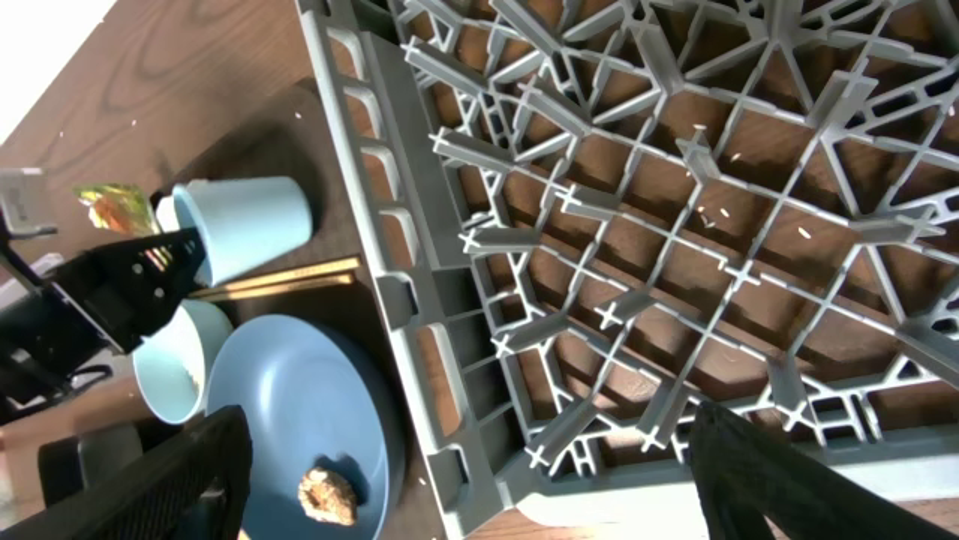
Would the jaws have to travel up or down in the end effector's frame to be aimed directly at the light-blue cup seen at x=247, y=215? down
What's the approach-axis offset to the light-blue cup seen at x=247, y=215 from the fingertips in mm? 272
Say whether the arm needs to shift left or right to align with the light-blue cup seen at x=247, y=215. left
